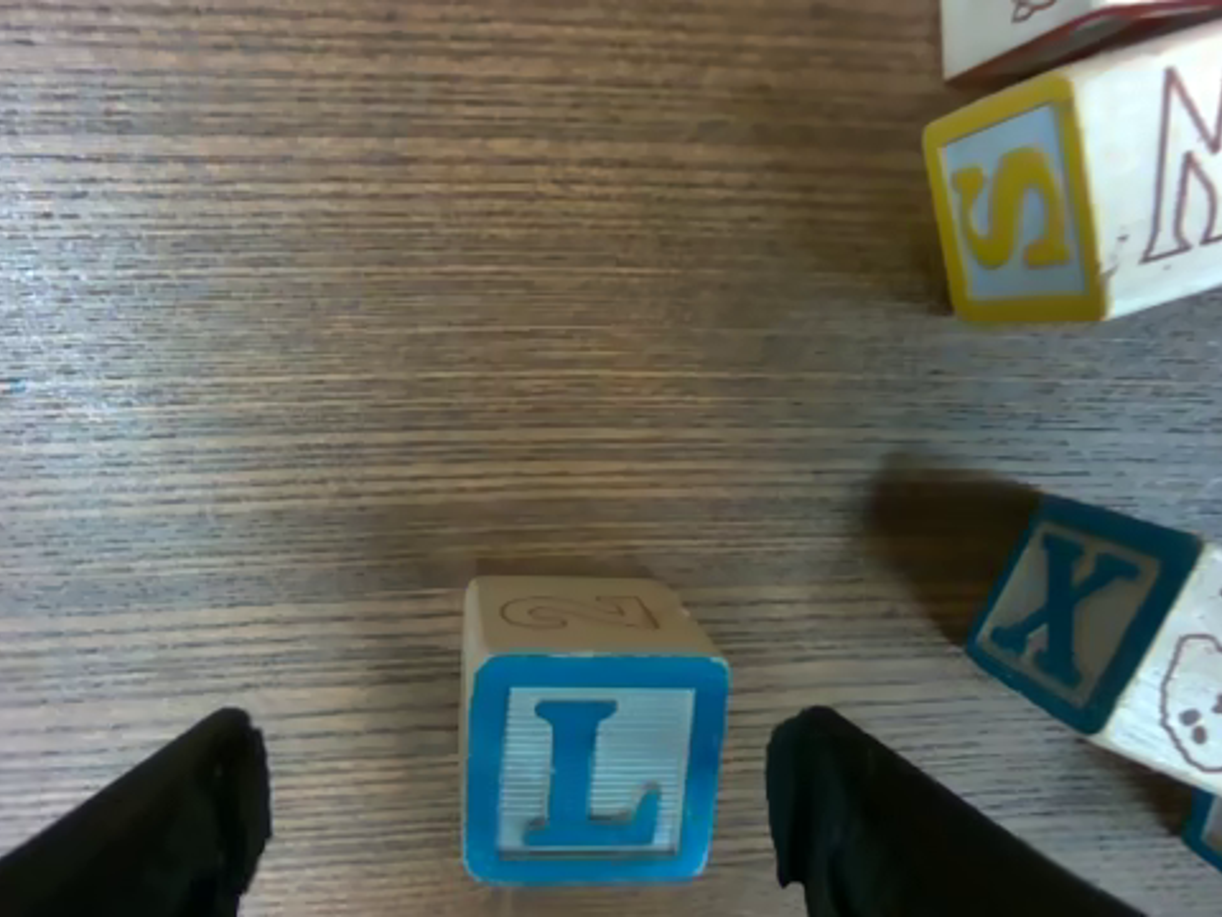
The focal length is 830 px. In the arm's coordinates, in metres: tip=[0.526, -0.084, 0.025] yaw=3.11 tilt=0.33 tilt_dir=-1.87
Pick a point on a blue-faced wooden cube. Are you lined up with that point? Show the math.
Blue-faced wooden cube: pixel (594, 671)
Spot straight below the gripper: (521, 741)
Error right in the image ~ 0.009 m
Error up in the image ~ 0.008 m
Image right, in the arm's axes = (cos(yaw), sin(yaw)) = (cos(3.11), sin(3.11)) = (-1.000, 0.032)
Image up, in the arm's axes = (-sin(yaw), cos(yaw)) = (-0.032, -1.000)
Move = error right * image right + error up * image up = 0.009 * (-1.000, 0.032) + 0.008 * (-0.032, -1.000) = (-0.009, -0.008) m
New position = tip + move = (0.526, -0.084) + (-0.009, -0.008) = (0.517, -0.092) m
Distance to move = sqrt((-0.009)**2 + (-0.008)**2) = 0.012 m
Lined up (within 0.02 m)? 0.012 < 0.02, so yes
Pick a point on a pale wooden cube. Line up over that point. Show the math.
Pale wooden cube: pixel (1136, 177)
Spot straight below the gripper: (521, 741)
Error right in the image ~ 0.071 m
Error up in the image ~ 0.066 m
Image right, in the arm's axes = (cos(yaw), sin(yaw)) = (cos(3.11), sin(3.11)) = (-1.000, 0.032)
Image up, in the arm's axes = (-sin(yaw), cos(yaw)) = (-0.032, -1.000)
Move = error right * image right + error up * image up = 0.071 * (-1.000, 0.032) + 0.066 * (-0.032, -1.000) = (-0.073, -0.064) m
New position = tip + move = (0.526, -0.084) + (-0.073, -0.064) = (0.453, -0.148) m
Distance to move = sqrt((-0.073)**2 + (-0.064)**2) = 0.097 m
Lined up before the move (within 0.02 m)? 0.097 >= 0.02, so no
